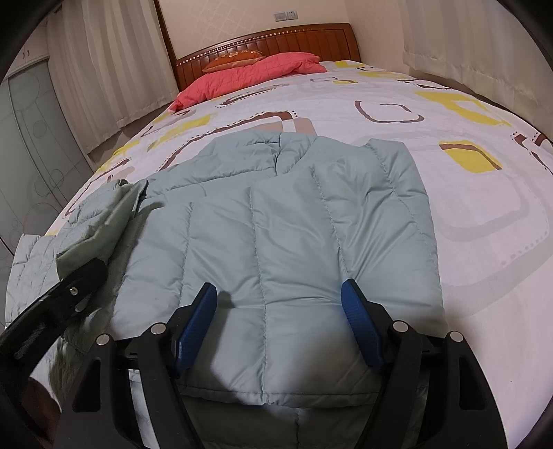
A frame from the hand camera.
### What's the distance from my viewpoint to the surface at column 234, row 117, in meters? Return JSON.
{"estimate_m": 0.430}

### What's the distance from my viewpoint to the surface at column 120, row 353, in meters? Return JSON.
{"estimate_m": 0.053}

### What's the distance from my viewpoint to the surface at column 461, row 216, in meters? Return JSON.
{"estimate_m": 0.124}

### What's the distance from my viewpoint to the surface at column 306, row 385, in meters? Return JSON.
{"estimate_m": 0.071}

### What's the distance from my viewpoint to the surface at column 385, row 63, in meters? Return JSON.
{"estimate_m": 0.812}

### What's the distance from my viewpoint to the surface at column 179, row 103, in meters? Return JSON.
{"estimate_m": 0.959}

